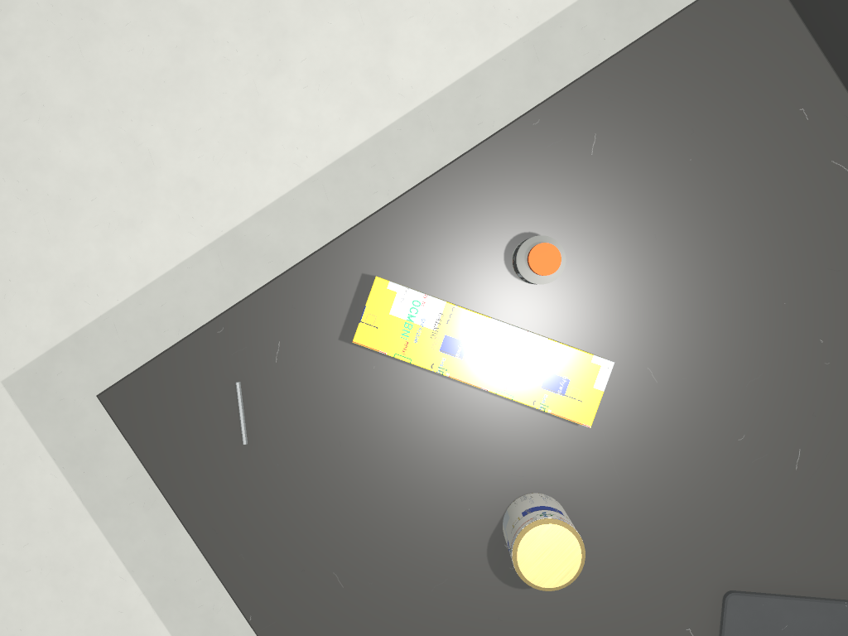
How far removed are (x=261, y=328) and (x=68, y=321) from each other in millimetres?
831

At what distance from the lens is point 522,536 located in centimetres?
95.0

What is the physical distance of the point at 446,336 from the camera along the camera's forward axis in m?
1.000

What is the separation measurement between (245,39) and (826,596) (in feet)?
4.038

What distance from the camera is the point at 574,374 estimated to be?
1001mm

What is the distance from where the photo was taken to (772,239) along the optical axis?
41.81 inches

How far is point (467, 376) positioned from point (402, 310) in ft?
0.286

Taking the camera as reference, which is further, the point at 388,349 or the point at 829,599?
the point at 829,599

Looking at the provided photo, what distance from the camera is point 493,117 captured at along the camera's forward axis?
69.44 inches

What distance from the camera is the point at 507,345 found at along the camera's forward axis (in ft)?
3.281

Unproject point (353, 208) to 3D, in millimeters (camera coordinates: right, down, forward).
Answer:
(-118, -183, 1769)

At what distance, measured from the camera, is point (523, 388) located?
1001 mm

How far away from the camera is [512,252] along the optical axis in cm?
106.2

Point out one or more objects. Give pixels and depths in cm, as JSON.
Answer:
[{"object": "can", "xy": [542, 542], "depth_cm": 95.0}, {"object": "bottle", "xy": [538, 260], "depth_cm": 96.8}]

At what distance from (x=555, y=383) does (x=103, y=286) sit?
1.022m

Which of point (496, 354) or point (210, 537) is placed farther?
point (210, 537)

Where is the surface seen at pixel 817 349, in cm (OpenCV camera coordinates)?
(39.5, 3.2, 106.6)

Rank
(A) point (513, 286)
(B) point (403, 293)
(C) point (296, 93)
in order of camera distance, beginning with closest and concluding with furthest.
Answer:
(B) point (403, 293) < (A) point (513, 286) < (C) point (296, 93)
